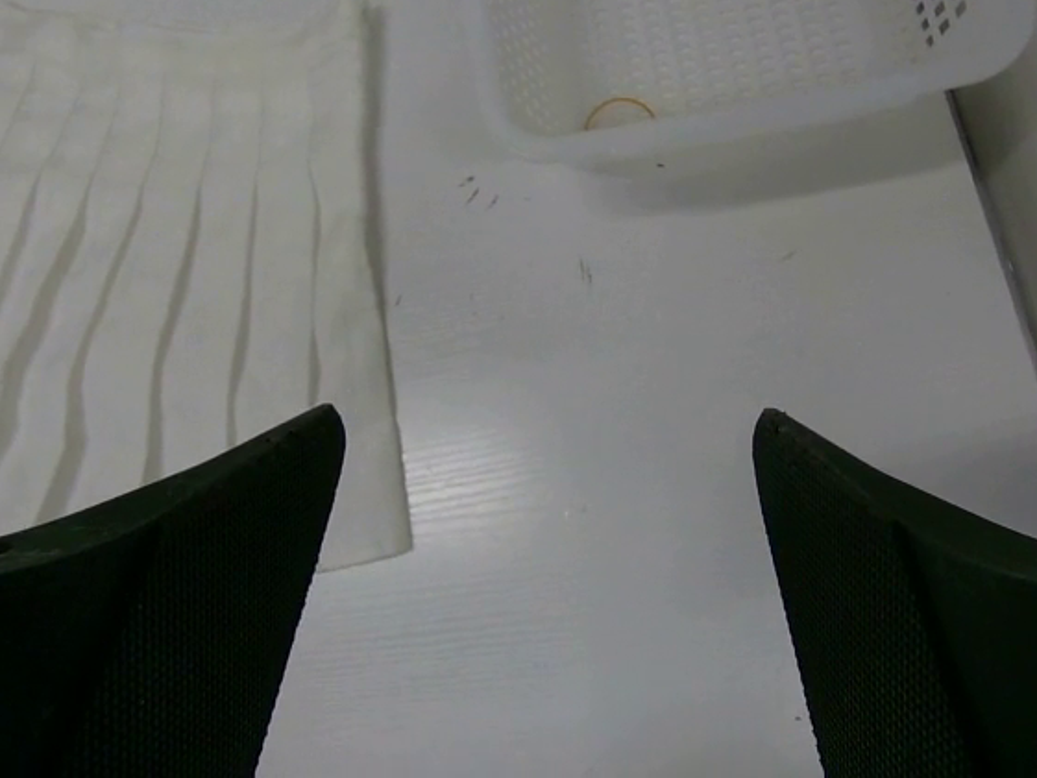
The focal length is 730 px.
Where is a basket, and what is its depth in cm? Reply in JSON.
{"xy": [740, 12], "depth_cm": 45.3}
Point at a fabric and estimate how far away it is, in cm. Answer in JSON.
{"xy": [174, 296], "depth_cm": 46.9}
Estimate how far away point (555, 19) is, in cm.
45.8
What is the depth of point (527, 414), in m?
0.424
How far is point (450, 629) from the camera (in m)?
0.405
